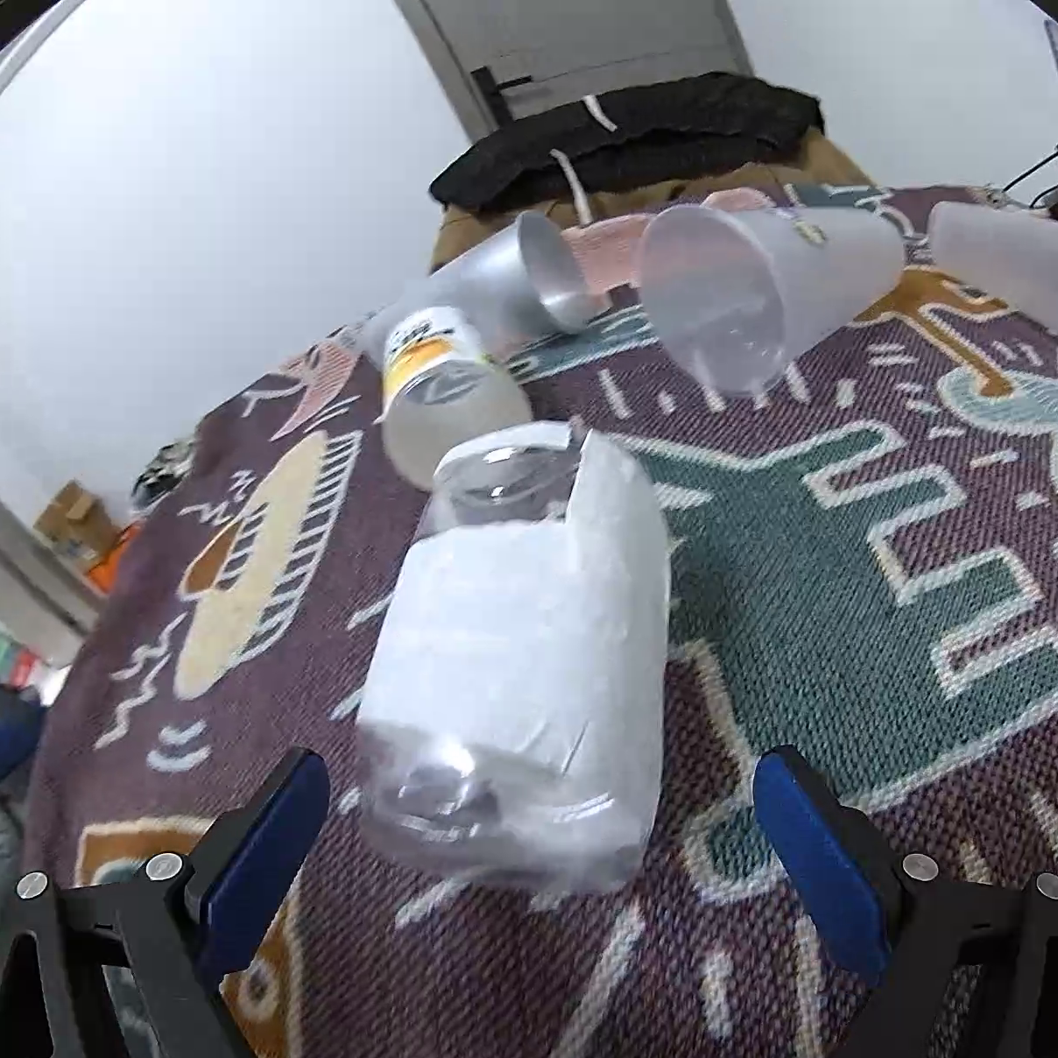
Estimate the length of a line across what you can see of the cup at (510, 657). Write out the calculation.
Physical size ≈ 6.0 cm
Endpoints: (376, 647), (665, 669)
Size in pixels = sqrt((665 - 376)^2 + (669 - 647)^2) = 290 px
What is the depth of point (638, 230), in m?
0.346
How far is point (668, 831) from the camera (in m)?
0.120
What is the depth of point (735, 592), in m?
0.155
